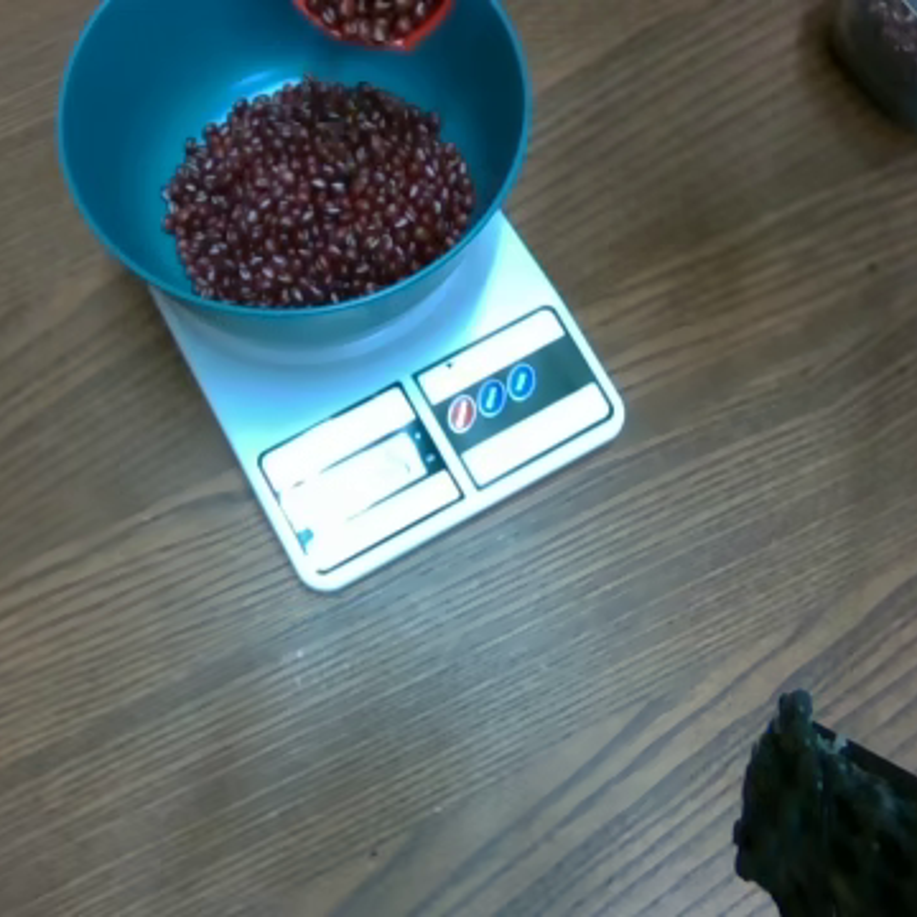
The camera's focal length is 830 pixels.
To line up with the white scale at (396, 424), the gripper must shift right.
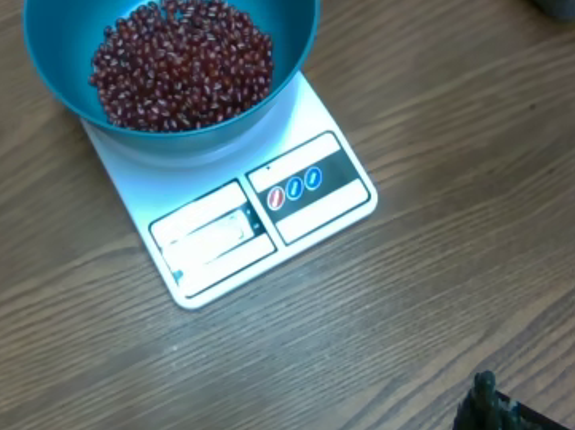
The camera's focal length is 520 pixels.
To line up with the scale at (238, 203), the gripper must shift right.
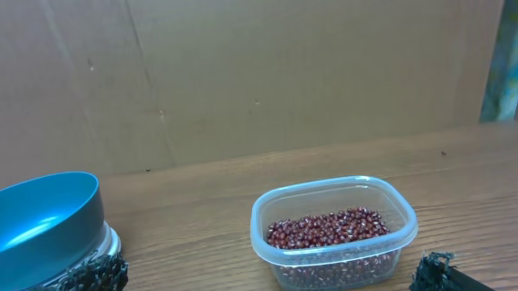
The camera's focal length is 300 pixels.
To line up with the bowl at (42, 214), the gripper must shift left.
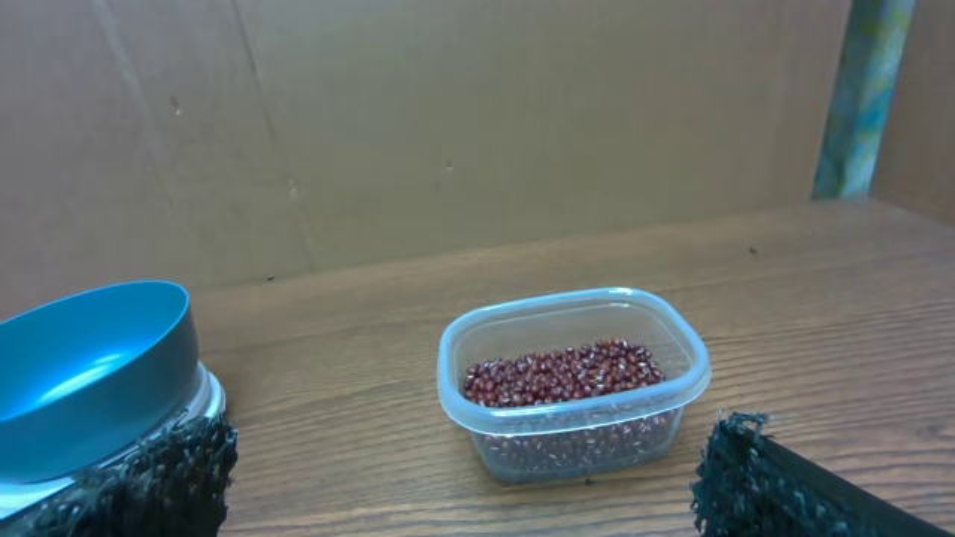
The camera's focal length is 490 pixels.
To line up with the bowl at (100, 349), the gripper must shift left.
